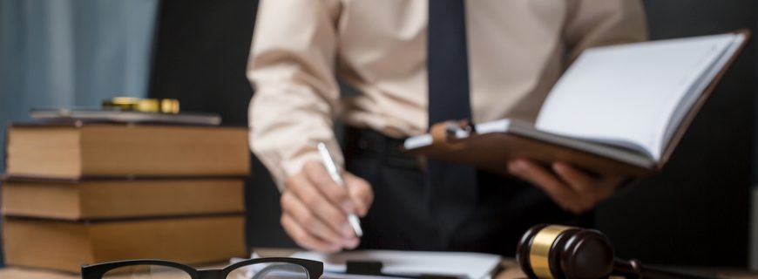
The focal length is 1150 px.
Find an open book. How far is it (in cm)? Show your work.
Position in the image: (602, 110)
Opposite edges: (406, 149), (743, 44)
Apparent size = sqrt((743 - 406)^2 + (149 - 44)^2) = 353 px
True size: about 34.1 cm
Depth = focal length * true size / apparent size = 1150 * 34.1 / 353 = 111.1 cm
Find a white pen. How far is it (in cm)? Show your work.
Position in the image: (339, 182)
Opposite edges: (320, 142), (361, 236)
Apparent size = sqrt((361 - 320)^2 + (236 - 142)^2) = 103 px
True size: about 10.6 cm
Depth = focal length * true size / apparent size = 1150 * 10.6 / 103 = 118.3 cm
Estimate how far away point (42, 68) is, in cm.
165.8
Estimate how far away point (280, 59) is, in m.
1.367
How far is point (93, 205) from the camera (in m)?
1.203
